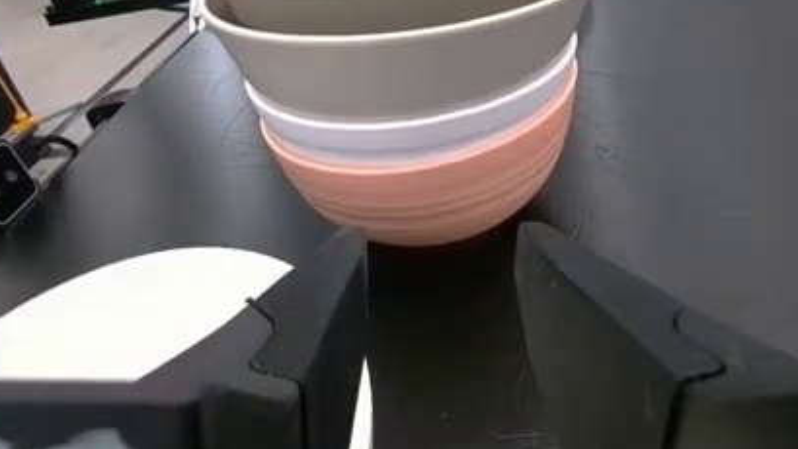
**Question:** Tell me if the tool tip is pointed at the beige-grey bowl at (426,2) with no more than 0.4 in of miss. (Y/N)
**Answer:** N

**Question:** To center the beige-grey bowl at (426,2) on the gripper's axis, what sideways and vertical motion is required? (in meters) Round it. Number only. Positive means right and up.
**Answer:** 0.01, 0.03

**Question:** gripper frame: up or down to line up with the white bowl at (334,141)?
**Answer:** down

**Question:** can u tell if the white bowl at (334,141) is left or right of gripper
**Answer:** left

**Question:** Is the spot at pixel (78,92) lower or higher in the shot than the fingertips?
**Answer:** higher

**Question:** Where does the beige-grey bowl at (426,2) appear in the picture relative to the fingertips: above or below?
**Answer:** above

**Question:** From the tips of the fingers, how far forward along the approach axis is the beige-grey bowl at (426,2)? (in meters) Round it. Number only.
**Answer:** 0.10

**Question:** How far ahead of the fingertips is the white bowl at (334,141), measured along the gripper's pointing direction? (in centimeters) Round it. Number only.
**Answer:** 11

